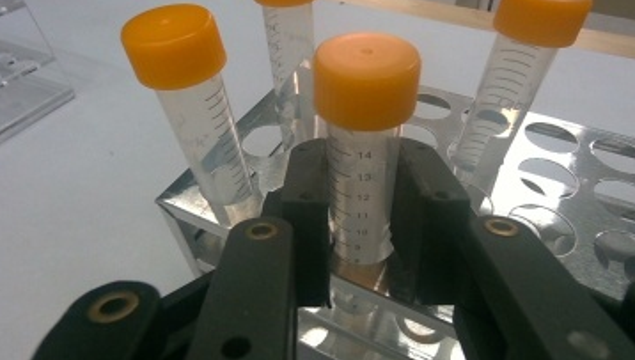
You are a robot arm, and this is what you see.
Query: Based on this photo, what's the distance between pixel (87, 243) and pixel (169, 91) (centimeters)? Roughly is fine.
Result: roughly 15 cm
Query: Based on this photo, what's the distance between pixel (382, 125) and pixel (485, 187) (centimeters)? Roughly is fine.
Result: roughly 7 cm
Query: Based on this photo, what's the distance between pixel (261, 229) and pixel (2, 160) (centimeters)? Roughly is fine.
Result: roughly 26 cm
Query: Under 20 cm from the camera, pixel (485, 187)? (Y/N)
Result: Y
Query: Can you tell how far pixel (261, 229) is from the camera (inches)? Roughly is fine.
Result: Looks like 3 in.
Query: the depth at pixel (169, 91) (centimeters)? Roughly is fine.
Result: Close to 9 cm.
